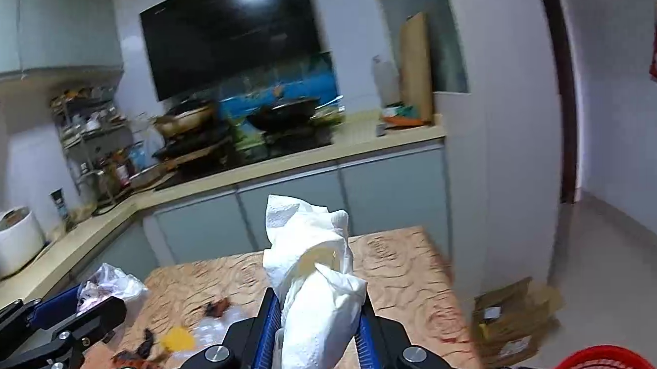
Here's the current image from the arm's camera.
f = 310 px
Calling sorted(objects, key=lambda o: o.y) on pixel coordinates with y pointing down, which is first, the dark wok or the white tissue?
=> The dark wok
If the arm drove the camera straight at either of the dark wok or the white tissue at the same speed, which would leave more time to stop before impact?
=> The dark wok
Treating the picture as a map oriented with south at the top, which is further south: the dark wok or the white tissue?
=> The dark wok
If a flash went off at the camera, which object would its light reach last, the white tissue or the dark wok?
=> The dark wok
